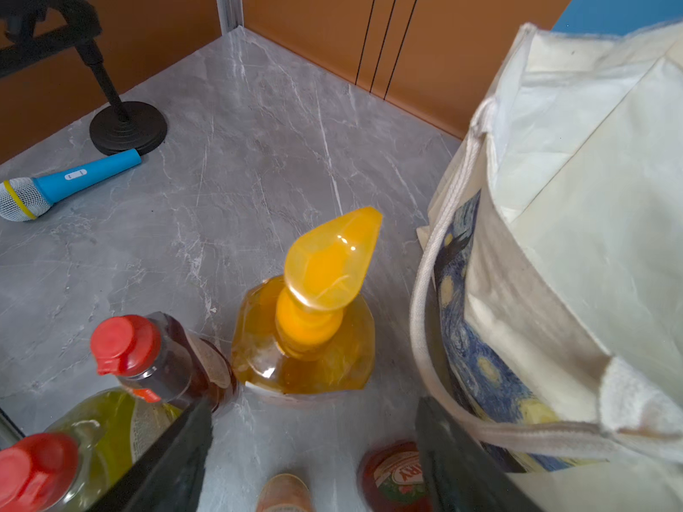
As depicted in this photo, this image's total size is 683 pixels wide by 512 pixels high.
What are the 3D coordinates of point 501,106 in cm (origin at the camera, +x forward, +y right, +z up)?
(20.0, 10.5, 9.3)

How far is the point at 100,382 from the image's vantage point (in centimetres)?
29.4

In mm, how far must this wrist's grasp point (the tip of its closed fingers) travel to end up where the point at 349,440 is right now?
266

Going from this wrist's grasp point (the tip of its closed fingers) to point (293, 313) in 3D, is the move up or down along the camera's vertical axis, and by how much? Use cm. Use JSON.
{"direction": "up", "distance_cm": 2.4}

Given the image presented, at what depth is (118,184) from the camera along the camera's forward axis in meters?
0.41

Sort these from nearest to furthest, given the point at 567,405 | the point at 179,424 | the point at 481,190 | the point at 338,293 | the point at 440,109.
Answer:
the point at 179,424 → the point at 338,293 → the point at 567,405 → the point at 481,190 → the point at 440,109

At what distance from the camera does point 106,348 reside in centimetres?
13.4

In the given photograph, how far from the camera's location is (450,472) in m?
0.08

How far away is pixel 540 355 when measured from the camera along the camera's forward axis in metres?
0.16

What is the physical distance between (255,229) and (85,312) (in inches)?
9.02

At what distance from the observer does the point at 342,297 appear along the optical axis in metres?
0.11

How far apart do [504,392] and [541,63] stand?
0.23 m

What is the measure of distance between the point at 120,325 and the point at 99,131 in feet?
1.49

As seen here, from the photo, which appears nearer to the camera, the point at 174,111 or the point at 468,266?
the point at 468,266

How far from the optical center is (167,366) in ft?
0.55

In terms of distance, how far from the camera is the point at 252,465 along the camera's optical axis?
11.53 inches

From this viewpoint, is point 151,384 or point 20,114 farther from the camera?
point 20,114

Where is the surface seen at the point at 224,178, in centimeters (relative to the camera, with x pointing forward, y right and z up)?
(44.8, -19.2, 11.9)

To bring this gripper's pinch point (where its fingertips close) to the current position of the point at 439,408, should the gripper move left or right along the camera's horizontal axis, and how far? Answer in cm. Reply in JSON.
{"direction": "right", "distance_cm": 3.7}

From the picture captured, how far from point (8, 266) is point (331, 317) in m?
0.46

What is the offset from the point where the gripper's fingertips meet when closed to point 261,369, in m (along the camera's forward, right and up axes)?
(0.067, -0.038, -0.012)

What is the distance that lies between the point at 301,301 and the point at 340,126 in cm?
50.7

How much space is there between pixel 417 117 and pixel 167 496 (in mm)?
675

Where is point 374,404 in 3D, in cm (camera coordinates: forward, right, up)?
(34.3, 3.6, -16.1)

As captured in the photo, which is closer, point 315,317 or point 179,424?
point 179,424

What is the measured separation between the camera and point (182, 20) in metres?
0.56

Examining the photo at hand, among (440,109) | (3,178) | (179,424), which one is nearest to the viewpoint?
(179,424)
